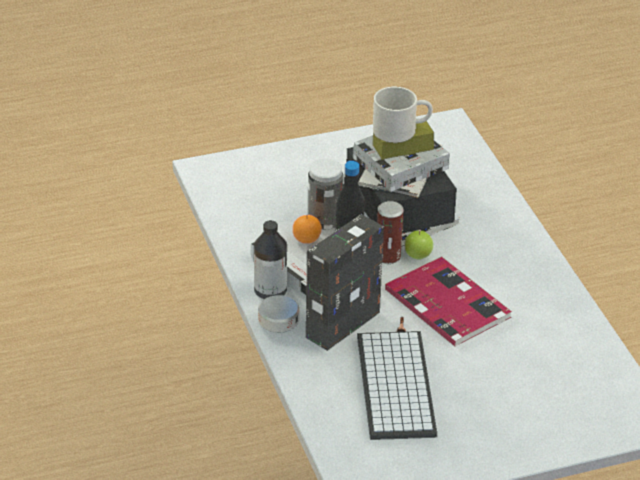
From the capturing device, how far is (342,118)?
233.45 inches

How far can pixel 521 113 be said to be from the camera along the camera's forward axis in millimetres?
5964

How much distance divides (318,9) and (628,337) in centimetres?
177.2

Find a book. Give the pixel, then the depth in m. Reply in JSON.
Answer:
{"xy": [448, 301], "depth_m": 4.141}

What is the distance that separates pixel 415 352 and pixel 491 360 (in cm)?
15.4

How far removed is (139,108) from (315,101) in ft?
1.72

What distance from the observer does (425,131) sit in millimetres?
4281

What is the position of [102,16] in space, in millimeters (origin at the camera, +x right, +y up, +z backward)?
(-690, 709, -6353)

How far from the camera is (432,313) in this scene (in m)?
4.11

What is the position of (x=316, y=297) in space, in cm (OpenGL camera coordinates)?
(-0.7, -11.4, -397.8)

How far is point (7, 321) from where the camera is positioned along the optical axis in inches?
204.14

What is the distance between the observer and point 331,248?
154.89 inches

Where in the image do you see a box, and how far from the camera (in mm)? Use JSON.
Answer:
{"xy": [344, 281], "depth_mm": 3970}

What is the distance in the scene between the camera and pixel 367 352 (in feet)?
13.17

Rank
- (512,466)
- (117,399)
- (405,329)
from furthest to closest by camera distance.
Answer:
(117,399), (405,329), (512,466)

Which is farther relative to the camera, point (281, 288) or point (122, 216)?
point (122, 216)

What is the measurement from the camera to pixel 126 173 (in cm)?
569.8

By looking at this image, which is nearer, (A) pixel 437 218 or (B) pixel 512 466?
(B) pixel 512 466

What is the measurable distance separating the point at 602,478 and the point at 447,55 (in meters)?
1.85
